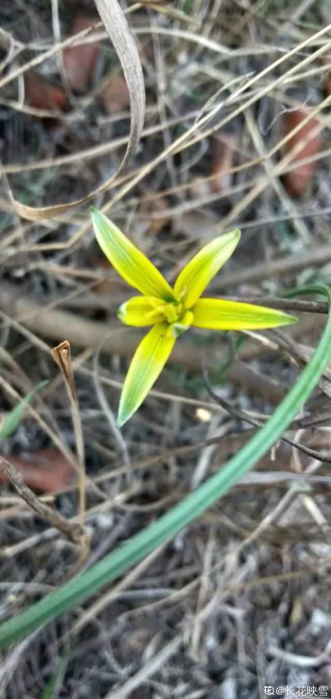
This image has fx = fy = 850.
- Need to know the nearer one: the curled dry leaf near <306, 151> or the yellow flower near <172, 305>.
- The yellow flower
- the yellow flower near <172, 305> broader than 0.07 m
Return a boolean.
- False
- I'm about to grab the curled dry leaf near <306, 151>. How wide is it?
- About 0.8 cm
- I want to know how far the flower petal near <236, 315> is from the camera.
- About 11.2 cm
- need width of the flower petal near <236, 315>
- About 0.4 cm
